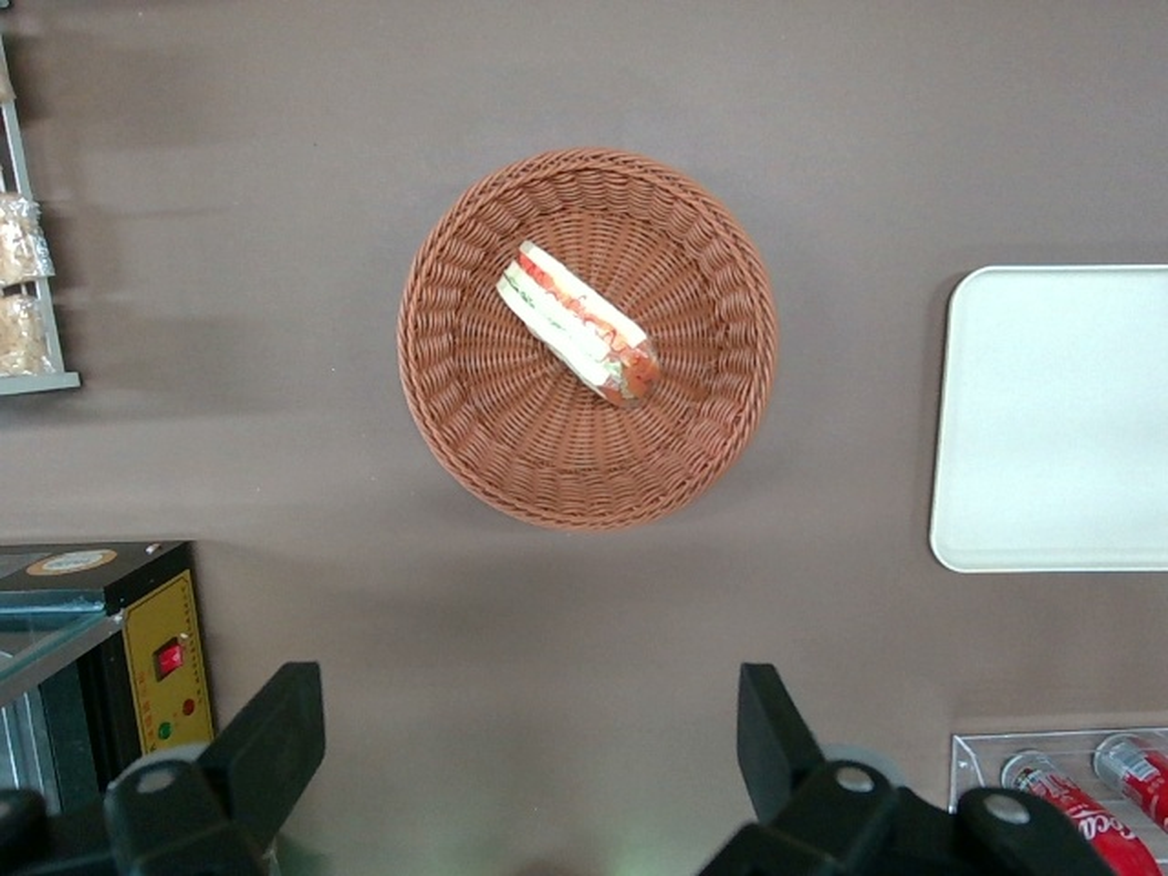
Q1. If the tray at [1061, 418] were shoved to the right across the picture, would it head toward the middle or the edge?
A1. the edge

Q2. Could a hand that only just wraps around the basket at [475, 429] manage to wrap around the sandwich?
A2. yes

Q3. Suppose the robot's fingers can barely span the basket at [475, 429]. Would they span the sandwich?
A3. yes

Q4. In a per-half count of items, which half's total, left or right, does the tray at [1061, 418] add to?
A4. right

